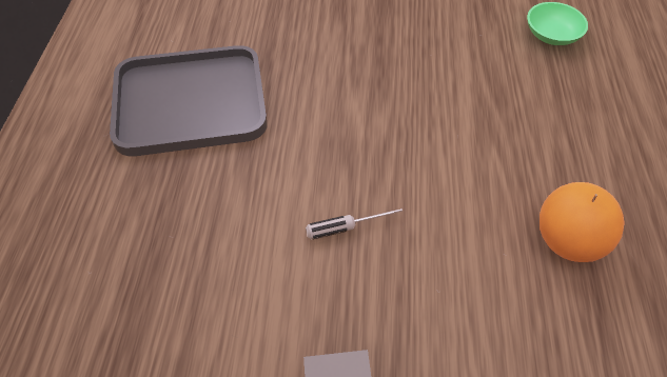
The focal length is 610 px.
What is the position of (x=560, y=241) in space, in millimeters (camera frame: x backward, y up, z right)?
(-582, -52, 221)

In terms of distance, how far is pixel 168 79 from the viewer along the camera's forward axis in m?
0.776

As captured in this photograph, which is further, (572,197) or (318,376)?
(572,197)

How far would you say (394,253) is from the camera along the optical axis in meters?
0.629

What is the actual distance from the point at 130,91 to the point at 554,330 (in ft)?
1.846

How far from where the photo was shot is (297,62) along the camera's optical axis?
2.616 ft

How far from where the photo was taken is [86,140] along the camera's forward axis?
2.369ft

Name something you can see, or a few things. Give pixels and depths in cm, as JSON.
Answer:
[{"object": "screwdriver", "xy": [337, 225], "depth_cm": 63.1}, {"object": "tray", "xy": [187, 100], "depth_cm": 75.4}, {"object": "bowl", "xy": [556, 23], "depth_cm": 83.6}]

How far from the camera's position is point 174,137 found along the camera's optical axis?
720 mm

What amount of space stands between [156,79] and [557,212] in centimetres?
50.9

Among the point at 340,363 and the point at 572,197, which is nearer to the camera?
the point at 340,363

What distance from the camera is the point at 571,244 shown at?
57.6 cm

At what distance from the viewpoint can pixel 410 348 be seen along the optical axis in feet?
1.869

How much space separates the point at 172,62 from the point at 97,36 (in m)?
0.123

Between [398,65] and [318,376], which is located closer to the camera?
[318,376]

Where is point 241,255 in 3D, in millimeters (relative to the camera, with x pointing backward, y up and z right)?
(-630, -68, -93)

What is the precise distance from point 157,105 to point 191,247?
0.209 meters

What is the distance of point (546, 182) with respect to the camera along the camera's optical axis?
679 mm
